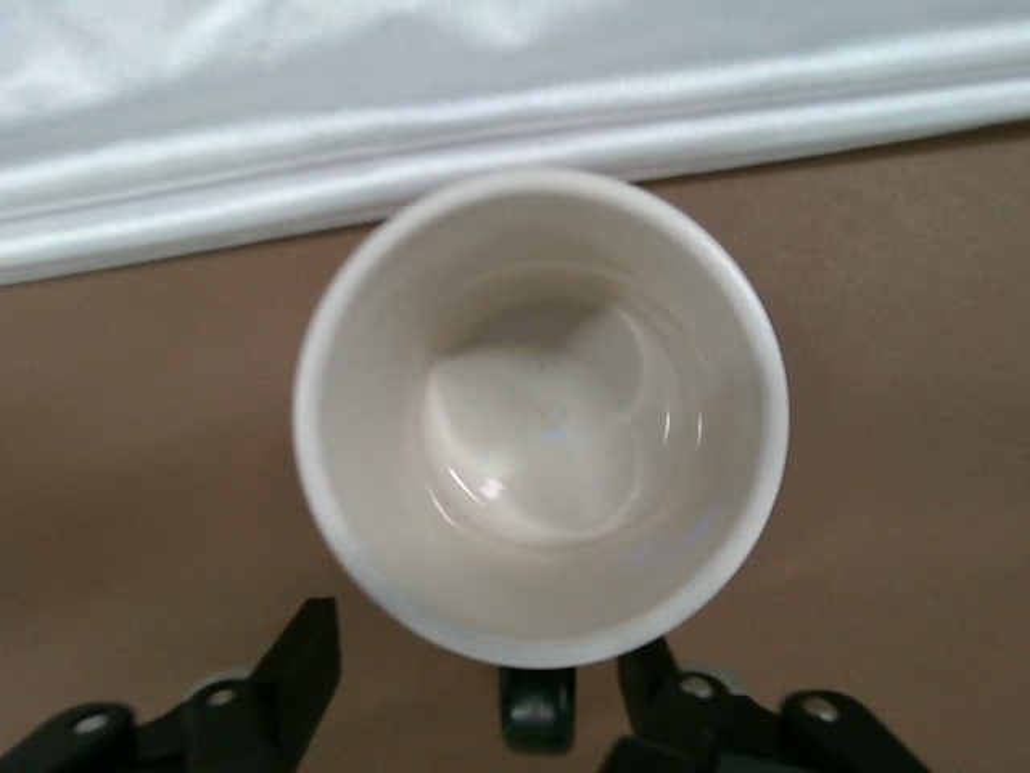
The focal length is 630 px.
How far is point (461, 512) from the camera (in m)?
0.198
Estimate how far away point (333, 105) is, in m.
0.211
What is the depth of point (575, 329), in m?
0.204
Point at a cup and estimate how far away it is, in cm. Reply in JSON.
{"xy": [541, 390], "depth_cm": 20.2}
